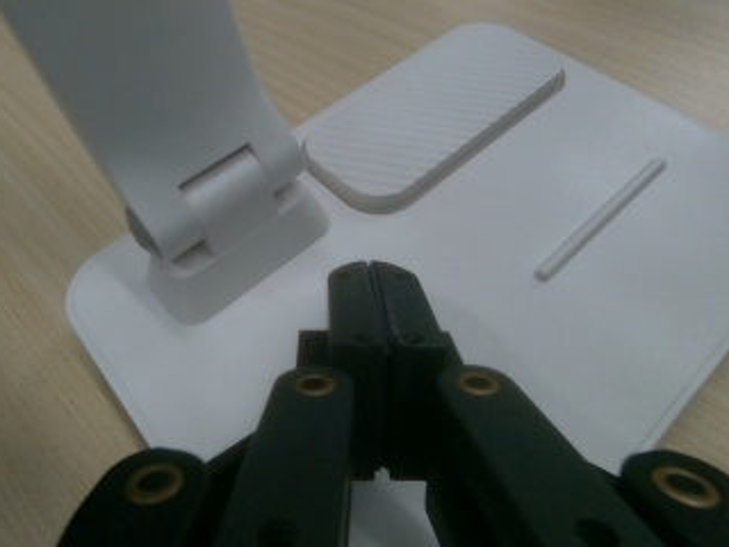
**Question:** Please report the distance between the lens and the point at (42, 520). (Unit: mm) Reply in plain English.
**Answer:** In camera coordinates, the point at (42, 520) has a depth of 107 millimetres.

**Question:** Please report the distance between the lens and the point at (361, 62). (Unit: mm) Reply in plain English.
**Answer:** In camera coordinates, the point at (361, 62) has a depth of 203 millimetres.

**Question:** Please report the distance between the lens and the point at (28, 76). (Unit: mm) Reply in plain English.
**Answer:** In camera coordinates, the point at (28, 76) has a depth of 204 millimetres.

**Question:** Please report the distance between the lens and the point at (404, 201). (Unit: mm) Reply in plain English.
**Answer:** In camera coordinates, the point at (404, 201) has a depth of 137 millimetres.

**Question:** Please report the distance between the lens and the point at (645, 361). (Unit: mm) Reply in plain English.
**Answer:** In camera coordinates, the point at (645, 361) has a depth of 114 millimetres.

